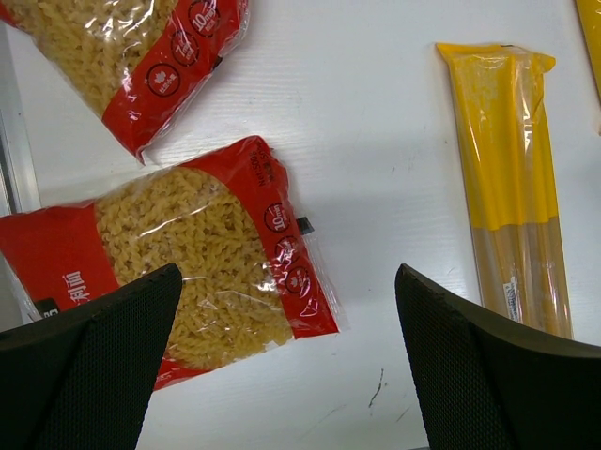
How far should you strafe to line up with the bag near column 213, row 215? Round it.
left 6 centimeters
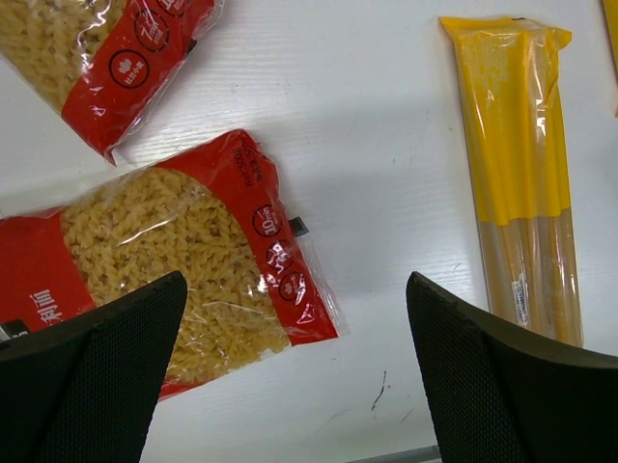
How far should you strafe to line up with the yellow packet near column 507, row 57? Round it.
right 14 centimeters
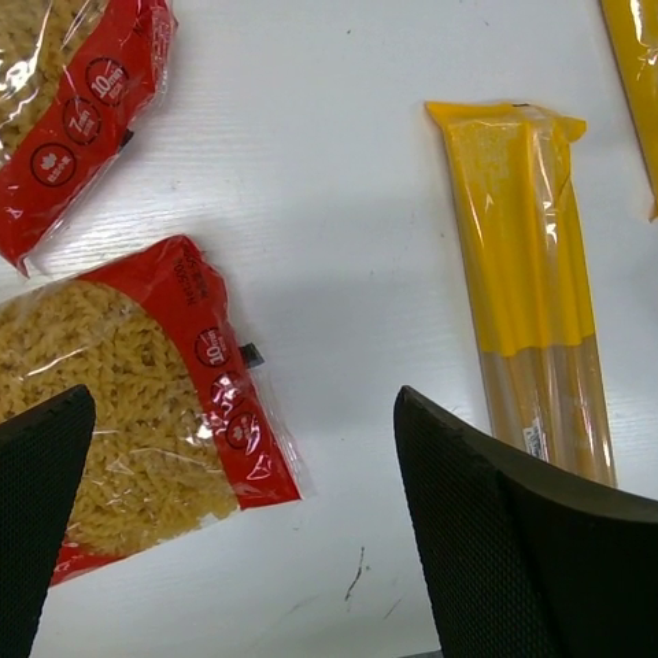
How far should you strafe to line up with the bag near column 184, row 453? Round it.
left 4 centimeters
